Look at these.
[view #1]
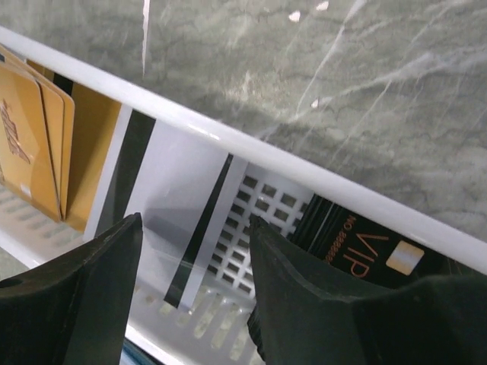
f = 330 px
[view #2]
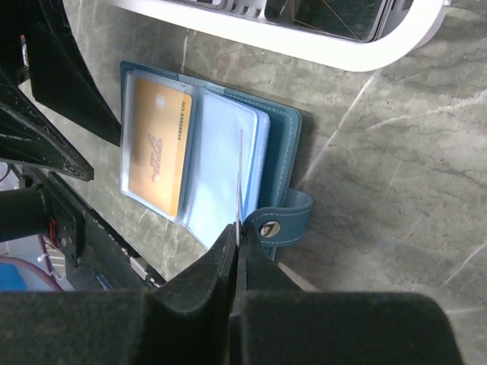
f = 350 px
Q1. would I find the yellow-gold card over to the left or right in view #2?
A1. left

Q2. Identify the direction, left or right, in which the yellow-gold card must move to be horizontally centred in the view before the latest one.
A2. right

